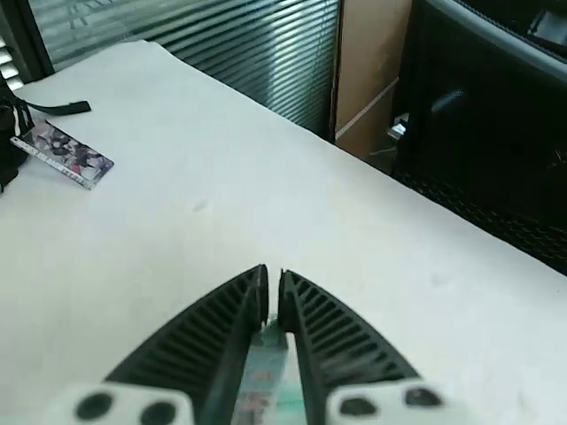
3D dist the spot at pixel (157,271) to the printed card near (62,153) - 0.198 metres
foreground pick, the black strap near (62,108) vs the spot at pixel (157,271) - the spot at pixel (157,271)
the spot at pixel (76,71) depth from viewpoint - 0.630 metres
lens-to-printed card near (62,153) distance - 0.475 metres
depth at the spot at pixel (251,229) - 0.454 metres
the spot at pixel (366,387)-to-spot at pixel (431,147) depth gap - 0.587 metres
